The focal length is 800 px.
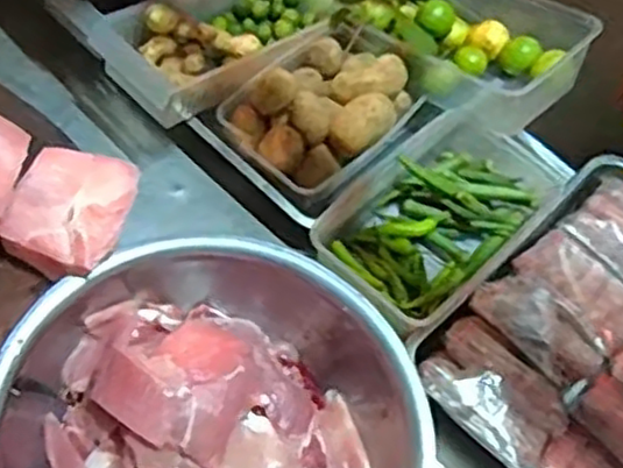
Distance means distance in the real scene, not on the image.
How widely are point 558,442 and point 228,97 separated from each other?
49.2 centimetres

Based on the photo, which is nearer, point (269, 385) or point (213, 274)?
point (269, 385)

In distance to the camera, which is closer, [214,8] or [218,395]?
[218,395]

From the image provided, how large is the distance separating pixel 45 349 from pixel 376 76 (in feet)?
1.53

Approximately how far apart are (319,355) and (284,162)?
0.21 metres

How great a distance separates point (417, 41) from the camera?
979 millimetres

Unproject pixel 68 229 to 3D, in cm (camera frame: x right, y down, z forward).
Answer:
(-22.0, -0.4, 70.1)

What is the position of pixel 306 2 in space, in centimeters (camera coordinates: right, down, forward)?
(-0.9, -28.3, 100.2)

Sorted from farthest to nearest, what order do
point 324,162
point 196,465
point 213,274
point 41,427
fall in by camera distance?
point 324,162 → point 213,274 → point 41,427 → point 196,465

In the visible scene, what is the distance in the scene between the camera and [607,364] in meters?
0.82

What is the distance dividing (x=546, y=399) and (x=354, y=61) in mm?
429

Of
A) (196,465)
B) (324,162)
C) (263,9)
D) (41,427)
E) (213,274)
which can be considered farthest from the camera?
(263,9)

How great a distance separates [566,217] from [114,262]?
0.51 metres

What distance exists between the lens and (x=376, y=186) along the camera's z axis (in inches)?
34.26

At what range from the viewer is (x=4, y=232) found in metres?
0.69

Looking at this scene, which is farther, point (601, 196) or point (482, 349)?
point (601, 196)

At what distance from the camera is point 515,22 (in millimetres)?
1096

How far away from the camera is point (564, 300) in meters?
0.84

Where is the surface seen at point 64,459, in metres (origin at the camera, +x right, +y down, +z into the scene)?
(-0.220, 0.201, 0.684)

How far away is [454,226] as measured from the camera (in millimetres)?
911

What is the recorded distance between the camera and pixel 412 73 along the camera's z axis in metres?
0.93

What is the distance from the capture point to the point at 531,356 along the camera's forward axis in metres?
0.80

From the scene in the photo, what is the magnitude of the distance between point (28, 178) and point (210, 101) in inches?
9.69
